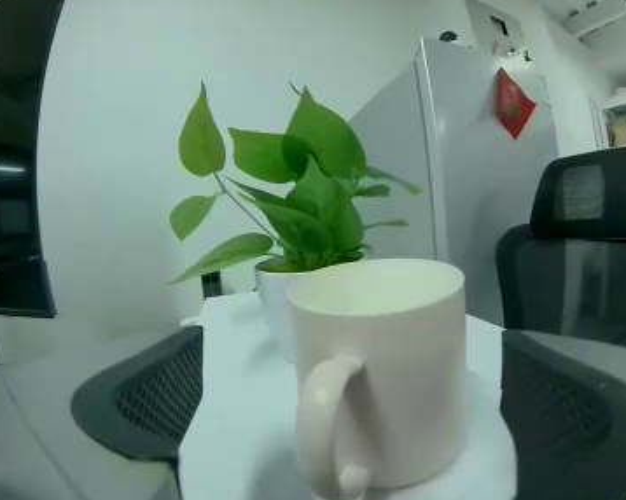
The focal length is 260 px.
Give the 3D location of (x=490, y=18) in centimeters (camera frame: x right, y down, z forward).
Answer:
(88.0, -115.3, 83.6)

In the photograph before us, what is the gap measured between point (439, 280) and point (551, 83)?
1852 millimetres

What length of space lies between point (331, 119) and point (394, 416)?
168 millimetres

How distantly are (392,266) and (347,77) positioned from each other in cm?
110.4

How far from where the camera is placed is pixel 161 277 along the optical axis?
2.983 ft

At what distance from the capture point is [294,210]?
18.2 cm

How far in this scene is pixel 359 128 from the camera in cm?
87.5

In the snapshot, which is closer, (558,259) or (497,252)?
(558,259)

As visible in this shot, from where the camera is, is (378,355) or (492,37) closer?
(378,355)

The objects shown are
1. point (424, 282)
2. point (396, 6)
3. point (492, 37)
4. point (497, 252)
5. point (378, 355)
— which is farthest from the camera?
point (396, 6)

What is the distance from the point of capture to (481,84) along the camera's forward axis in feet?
1.573

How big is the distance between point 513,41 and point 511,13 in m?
0.236

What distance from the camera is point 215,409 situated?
0.564 feet

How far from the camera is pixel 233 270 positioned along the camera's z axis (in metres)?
0.964

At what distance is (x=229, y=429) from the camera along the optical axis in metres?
0.153

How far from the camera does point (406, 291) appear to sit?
0.324ft

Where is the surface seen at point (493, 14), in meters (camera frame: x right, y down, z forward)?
(0.918, -1.197, 0.839)

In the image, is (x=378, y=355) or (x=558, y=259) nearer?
(x=378, y=355)

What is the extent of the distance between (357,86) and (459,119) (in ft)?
2.137

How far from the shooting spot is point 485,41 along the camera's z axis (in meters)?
0.845

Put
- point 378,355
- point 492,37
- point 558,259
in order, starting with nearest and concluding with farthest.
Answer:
point 378,355 < point 558,259 < point 492,37

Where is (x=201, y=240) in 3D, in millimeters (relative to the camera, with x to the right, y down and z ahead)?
(-398, -28, 927)

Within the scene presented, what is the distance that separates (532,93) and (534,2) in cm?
145.7
